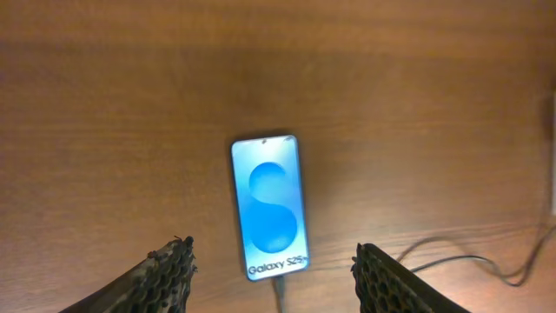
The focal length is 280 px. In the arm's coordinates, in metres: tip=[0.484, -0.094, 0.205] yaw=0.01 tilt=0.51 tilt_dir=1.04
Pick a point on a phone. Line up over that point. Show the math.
Phone: at (265, 156)
Spot straight below the gripper: (221, 183)
Gap right in the picture ≈ 0.046 m
Gap up in the picture ≈ 0.029 m
Picture right, in the arm's axes = (cos(yaw), sin(yaw)) = (cos(0.01), sin(0.01)) = (1.000, 0.010)
Picture up, in the arm's axes = (-sin(yaw), cos(yaw)) = (-0.010, 1.000)
Move = gap right × picture right + gap up × picture up = 0.046 × (1.000, 0.010) + 0.029 × (-0.010, 1.000) = (0.046, 0.029) m
Target = tip + move = (0.484, -0.094) + (0.046, 0.029) = (0.530, -0.065) m
Length of the move = √(0.046² + 0.029²) = 0.054 m
Lined up to begin with (within 0.02 m)? 0.054 ≥ 0.02, so no
